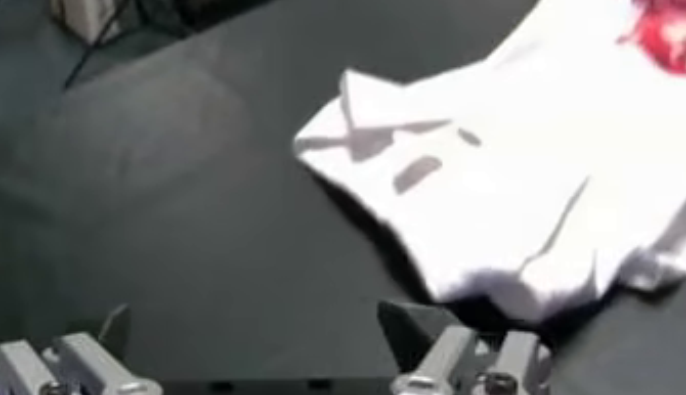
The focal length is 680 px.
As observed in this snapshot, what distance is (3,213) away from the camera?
0.454m

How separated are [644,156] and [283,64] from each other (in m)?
0.286

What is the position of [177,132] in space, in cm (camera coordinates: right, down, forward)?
(-12.7, -5.0, 49.9)

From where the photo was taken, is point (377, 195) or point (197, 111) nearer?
point (377, 195)

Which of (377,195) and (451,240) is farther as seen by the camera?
(377,195)

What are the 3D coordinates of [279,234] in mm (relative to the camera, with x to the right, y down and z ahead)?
(-39, 22, 402)

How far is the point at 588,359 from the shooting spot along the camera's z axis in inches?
12.56

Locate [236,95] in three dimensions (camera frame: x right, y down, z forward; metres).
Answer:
(-0.086, -0.081, 0.527)

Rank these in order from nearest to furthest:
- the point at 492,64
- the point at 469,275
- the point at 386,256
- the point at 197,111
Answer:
the point at 469,275 → the point at 386,256 → the point at 492,64 → the point at 197,111

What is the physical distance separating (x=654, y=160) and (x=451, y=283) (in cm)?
12.6

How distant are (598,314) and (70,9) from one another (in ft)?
8.821

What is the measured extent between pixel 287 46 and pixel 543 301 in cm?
34.2

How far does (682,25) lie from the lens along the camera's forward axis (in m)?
0.437

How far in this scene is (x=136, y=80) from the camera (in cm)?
56.8

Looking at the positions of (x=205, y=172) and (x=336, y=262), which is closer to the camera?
(x=336, y=262)

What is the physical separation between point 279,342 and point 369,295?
0.174 feet

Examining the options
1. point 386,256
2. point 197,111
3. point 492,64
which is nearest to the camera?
point 386,256

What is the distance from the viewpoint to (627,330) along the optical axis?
32.7cm

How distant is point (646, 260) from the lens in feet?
1.097

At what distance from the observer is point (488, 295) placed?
13.16 inches

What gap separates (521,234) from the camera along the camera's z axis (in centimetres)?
32.6

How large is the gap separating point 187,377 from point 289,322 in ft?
0.194

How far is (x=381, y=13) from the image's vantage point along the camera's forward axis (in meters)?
0.590
